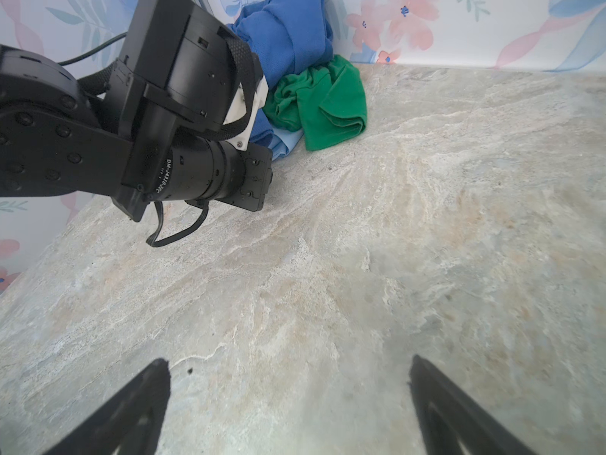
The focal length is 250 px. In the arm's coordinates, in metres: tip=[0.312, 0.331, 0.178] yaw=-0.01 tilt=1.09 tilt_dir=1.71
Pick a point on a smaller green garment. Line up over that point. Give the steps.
Smaller green garment: pixel (315, 100)
Where the gripper would land: (341, 395)
Error right in the image ≈ 0.011 m, after correcting for the viewing angle (in raw pixels, the point is left of the landing spot)
Error up in the image ≈ 0.329 m
Image right, in the arm's axes = (cos(yaw), sin(yaw)) = (cos(-0.01), sin(-0.01)) = (1.000, -0.010)
Image up, in the arm's axes = (-sin(yaw), cos(yaw)) = (0.010, 1.000)
Move = error right × image right + error up × image up = 0.011 × (1.000, -0.010) + 0.329 × (0.010, 1.000) = (0.014, 0.329) m
Target = tip + move = (0.312, 0.331) + (0.014, 0.329) = (0.326, 0.660) m
Length of the move = √(0.014² + 0.329²) = 0.329 m
Lined up to begin with (within 0.02 m)? 0.329 ≥ 0.02, so no
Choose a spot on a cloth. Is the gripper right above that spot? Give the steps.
Cloth: pixel (285, 29)
Where the gripper would land: (341, 395)
Error right in the image ≈ -0.016 m
Error up in the image ≈ 0.420 m
Image right, in the arm's axes = (cos(yaw), sin(yaw)) = (cos(-0.01), sin(-0.01)) = (1.000, -0.010)
Image up, in the arm's axes = (-sin(yaw), cos(yaw)) = (0.010, 1.000)
Move = error right × image right + error up × image up = -0.016 × (1.000, -0.010) + 0.420 × (0.010, 1.000) = (-0.012, 0.420) m
Target = tip + move = (0.312, 0.331) + (-0.012, 0.420) = (0.300, 0.751) m
Length of the move = √((-0.012)² + 0.420²) = 0.420 m
Lined up (within 0.02 m)? 0.420 ≥ 0.02, so no
